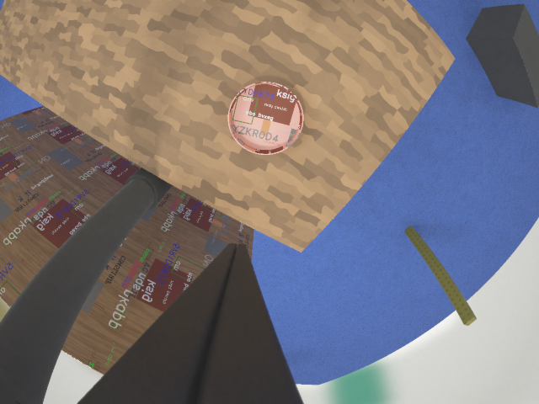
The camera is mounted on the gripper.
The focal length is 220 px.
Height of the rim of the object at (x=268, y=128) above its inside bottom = 2.0 centimetres
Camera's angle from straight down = 30 deg
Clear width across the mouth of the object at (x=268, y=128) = 12.5 centimetres
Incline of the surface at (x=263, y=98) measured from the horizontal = 0 deg
